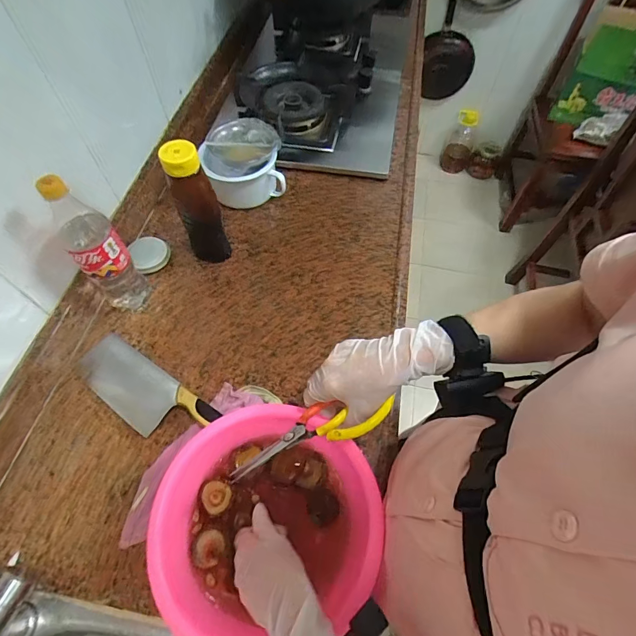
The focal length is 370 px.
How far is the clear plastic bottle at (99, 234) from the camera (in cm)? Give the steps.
Opposite edges: (38, 178), (143, 306)
True size ≈ 24.5 cm
Apparent size = √((143 − 38)² + (306 − 178)²) = 166 px
Depth = focal length × true size ÷ apparent size = 370 × 24.5 ÷ 166 = 54.6 cm
